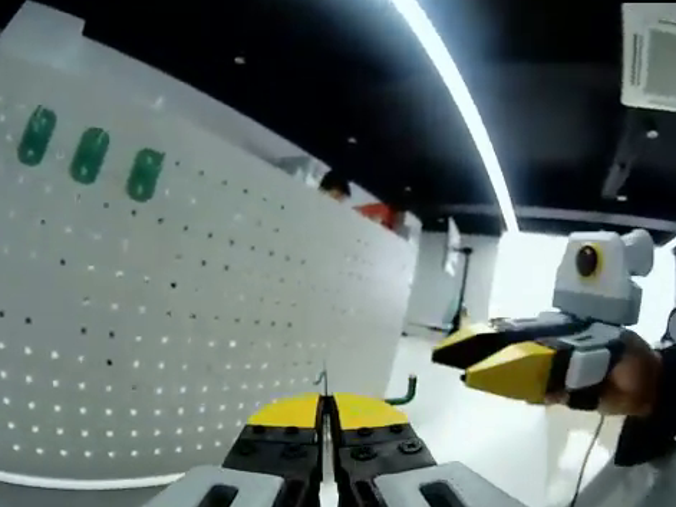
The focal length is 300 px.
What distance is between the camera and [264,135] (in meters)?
3.172

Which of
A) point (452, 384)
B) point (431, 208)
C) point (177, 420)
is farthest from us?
point (431, 208)

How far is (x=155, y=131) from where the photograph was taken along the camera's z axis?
20.8cm

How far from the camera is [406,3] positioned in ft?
4.128

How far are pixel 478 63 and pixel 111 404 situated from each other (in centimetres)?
277.8

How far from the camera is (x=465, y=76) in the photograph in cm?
214.0

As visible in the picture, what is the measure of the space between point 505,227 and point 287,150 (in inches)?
164.21

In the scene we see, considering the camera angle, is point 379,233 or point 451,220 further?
point 451,220

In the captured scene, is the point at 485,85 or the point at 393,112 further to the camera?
the point at 393,112

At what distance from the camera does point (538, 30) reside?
4.477 ft

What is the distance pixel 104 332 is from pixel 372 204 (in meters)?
4.692

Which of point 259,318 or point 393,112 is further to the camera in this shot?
point 393,112

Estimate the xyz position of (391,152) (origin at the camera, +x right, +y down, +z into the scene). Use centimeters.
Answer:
(66.1, -122.9, 357.5)

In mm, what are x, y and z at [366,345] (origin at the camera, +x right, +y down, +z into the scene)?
(50, 156, 503)

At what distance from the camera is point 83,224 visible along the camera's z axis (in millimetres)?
172

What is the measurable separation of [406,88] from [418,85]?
116mm

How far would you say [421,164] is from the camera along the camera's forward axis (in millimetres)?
3758

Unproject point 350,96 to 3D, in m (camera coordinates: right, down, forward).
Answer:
(0.140, -1.509, 2.678)

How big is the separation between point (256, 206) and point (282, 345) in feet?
0.549

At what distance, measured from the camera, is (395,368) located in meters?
1.048

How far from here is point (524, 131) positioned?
2.596 metres

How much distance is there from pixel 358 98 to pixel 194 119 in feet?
5.264

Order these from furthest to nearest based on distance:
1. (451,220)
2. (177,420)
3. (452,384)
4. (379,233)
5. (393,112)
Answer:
(393,112) > (451,220) > (452,384) > (379,233) > (177,420)
